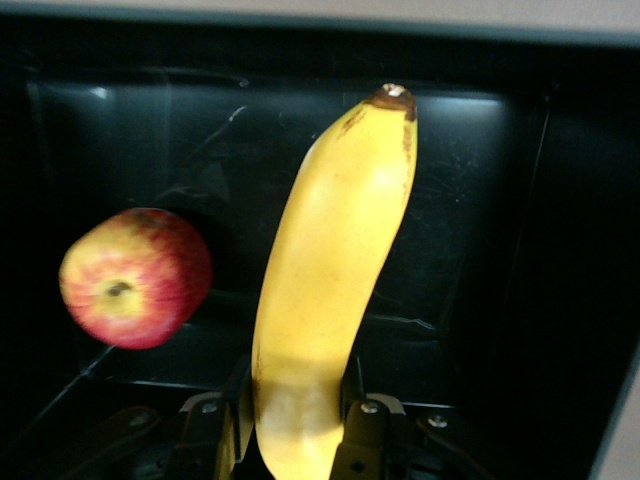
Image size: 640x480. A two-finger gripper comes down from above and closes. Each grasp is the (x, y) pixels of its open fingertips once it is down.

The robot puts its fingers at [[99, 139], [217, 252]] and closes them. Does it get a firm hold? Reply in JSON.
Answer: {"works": false, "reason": "slips"}

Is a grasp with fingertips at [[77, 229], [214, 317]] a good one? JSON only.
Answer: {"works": true}

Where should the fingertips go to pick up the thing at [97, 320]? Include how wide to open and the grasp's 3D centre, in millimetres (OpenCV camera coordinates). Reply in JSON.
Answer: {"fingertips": [[89, 210], [202, 328]], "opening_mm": 90, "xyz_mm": [-99, 16, 219]}

